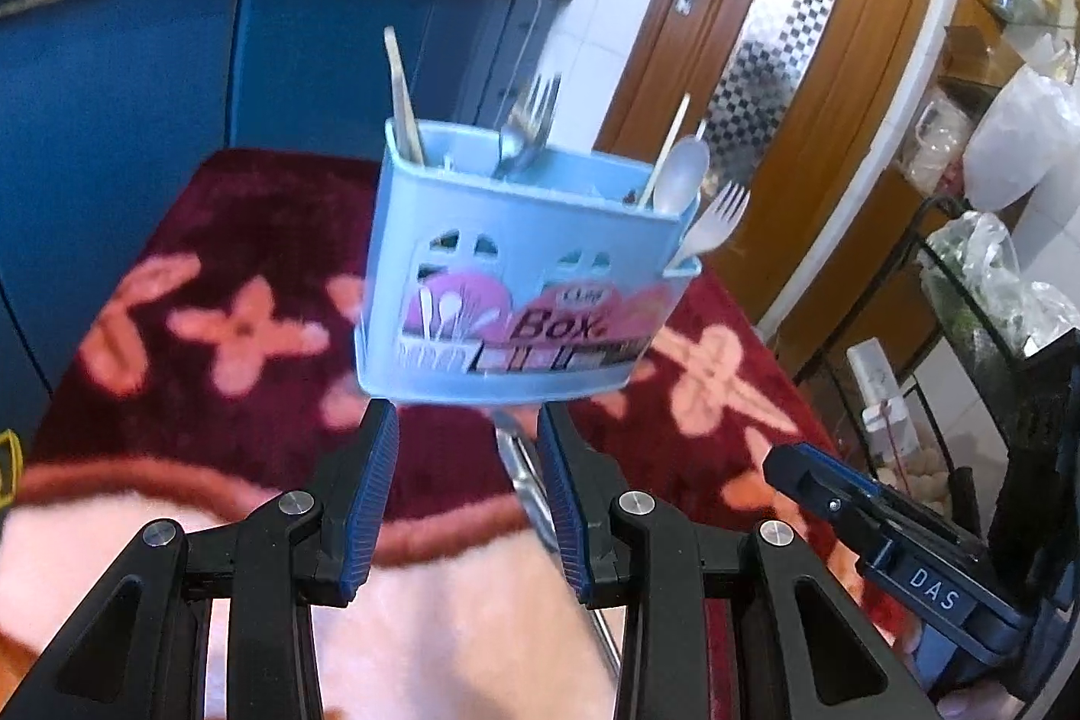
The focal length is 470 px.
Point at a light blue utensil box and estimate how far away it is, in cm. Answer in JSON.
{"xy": [520, 288], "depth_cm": 22.5}
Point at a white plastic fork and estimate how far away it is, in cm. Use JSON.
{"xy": [714, 221], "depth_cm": 27.4}
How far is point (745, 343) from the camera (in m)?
0.405
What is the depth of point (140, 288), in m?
0.262
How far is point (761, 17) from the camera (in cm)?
109.7
